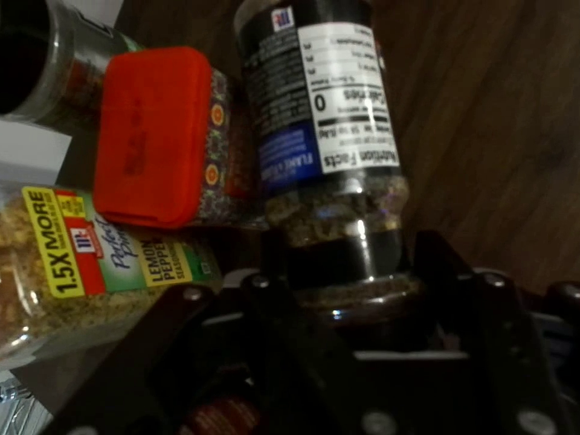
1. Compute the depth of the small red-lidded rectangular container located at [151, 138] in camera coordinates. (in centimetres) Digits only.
15.9
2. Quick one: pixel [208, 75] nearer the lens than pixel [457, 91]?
Yes.
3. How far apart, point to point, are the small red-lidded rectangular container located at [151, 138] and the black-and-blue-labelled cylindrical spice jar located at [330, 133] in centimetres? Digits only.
6.6
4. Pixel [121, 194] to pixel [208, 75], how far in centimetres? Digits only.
5.4
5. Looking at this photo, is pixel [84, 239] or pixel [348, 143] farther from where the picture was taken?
pixel [84, 239]
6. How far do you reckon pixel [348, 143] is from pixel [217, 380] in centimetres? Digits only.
7.9
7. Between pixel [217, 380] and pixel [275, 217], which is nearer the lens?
pixel [217, 380]
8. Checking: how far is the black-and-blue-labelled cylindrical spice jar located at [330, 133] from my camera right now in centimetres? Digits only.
13.7
